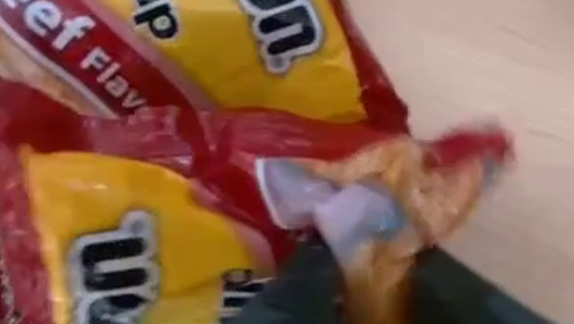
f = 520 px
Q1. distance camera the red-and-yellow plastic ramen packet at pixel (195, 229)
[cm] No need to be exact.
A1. 9 centimeters.

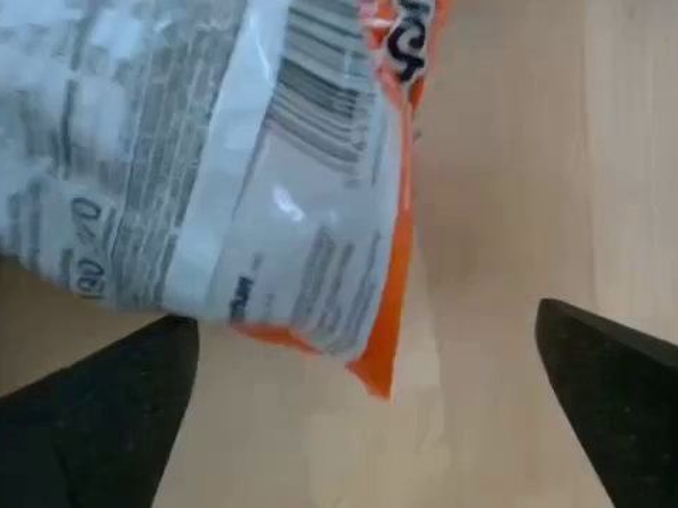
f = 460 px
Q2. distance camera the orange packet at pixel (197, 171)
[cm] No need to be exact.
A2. 7 centimeters.

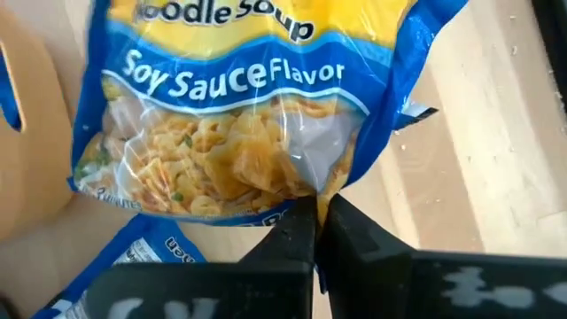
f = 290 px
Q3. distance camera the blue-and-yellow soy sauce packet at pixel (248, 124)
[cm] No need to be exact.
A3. 10 centimeters.

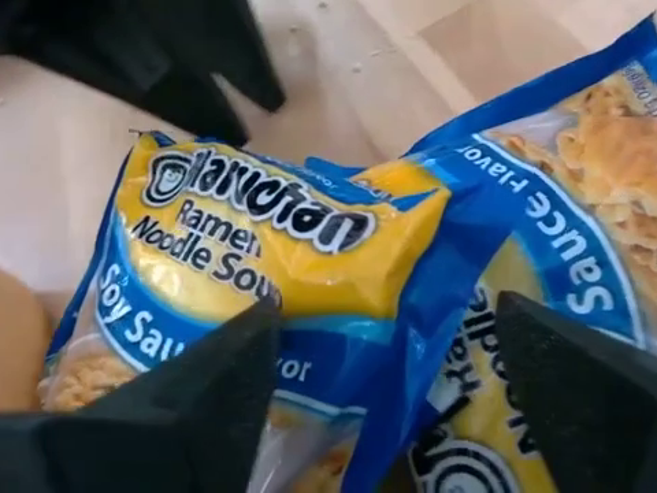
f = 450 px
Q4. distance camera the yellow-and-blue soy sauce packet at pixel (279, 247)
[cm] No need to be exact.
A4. 11 centimeters.

